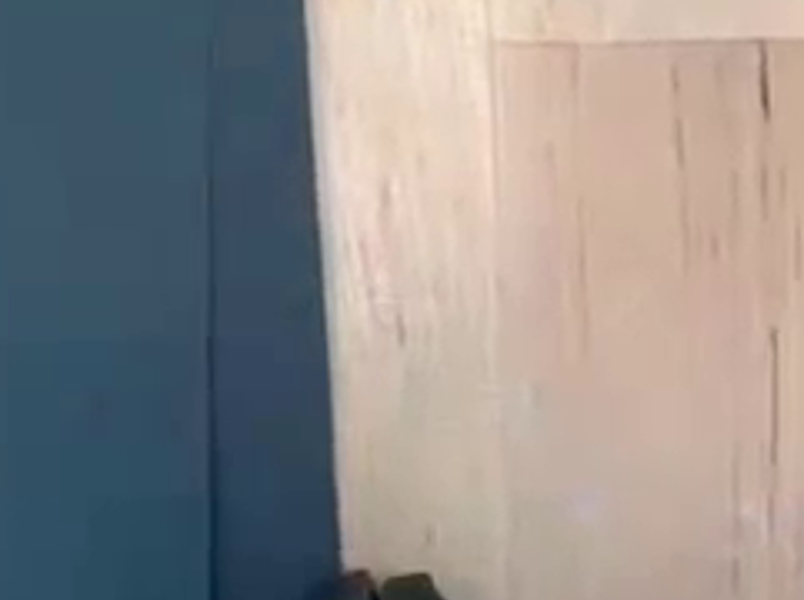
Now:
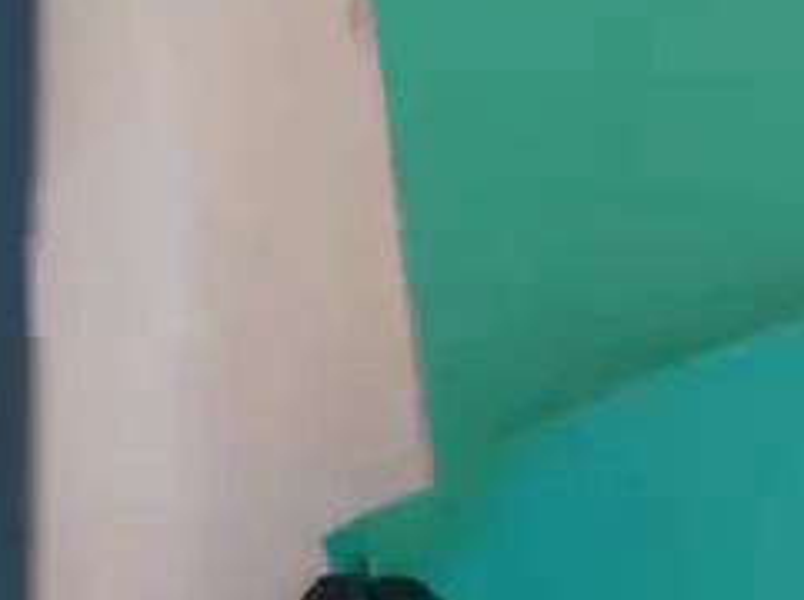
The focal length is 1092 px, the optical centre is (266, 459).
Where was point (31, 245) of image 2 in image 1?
out of view
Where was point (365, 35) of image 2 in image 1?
out of view
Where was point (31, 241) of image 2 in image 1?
out of view
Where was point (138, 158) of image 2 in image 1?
out of view
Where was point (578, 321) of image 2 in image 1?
out of view
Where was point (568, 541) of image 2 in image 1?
out of view
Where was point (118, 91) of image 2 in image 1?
out of view
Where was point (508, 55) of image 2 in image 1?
out of view
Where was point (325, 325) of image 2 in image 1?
out of view
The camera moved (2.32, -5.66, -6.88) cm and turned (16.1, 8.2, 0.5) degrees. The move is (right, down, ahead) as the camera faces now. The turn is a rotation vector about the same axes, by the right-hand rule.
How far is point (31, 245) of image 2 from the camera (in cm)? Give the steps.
In image 1: out of view, so can't triangulate
Estimated depth ~ 20.8 cm
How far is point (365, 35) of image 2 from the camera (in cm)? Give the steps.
In image 1: out of view, so can't triangulate
Estimated depth ~ 23.3 cm
